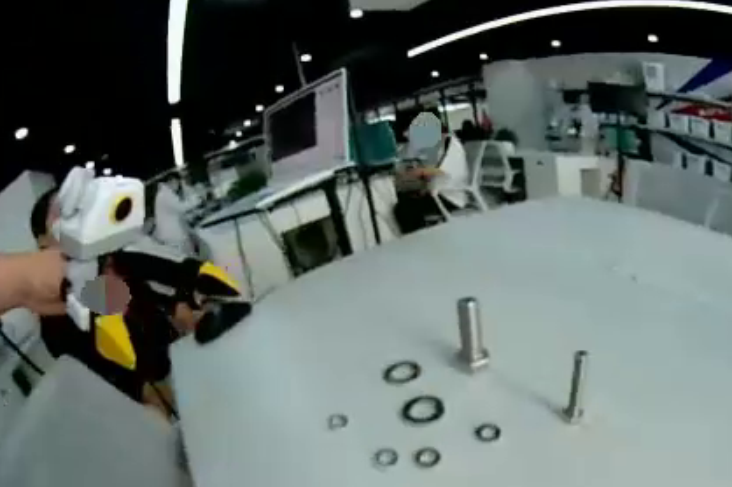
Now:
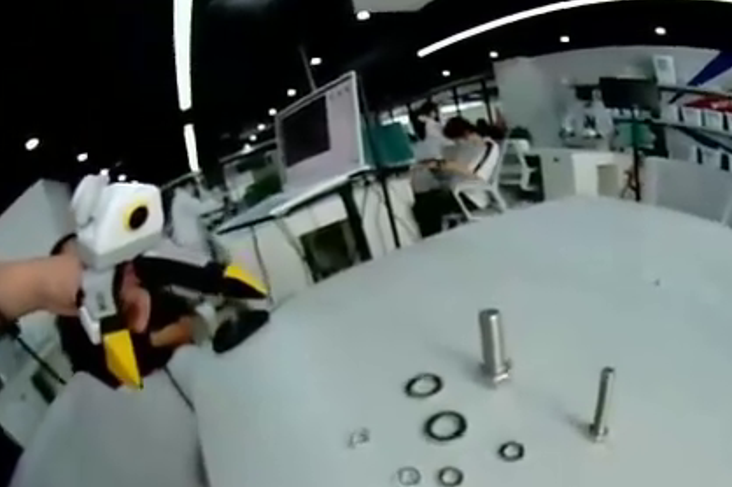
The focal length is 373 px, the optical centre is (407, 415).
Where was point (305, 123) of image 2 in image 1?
[293, 119]
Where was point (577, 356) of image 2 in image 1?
[553, 346]
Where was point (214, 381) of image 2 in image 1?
[196, 370]
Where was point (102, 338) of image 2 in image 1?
[92, 323]
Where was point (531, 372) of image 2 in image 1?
[508, 359]
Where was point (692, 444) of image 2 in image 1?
[667, 428]
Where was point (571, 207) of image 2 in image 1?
[553, 207]
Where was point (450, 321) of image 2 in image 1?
[430, 312]
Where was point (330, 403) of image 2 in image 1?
[310, 389]
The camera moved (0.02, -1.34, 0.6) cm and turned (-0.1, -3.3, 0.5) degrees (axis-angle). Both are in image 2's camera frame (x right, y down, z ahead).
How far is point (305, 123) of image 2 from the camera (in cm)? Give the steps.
Match in image 1: (293, 119)
Lens distortion: too large to triangulate
Depth ≈ 69.5 cm
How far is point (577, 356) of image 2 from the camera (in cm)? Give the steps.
Match in image 1: (553, 346)
Lens distortion: too large to triangulate
Depth ≈ 32.9 cm
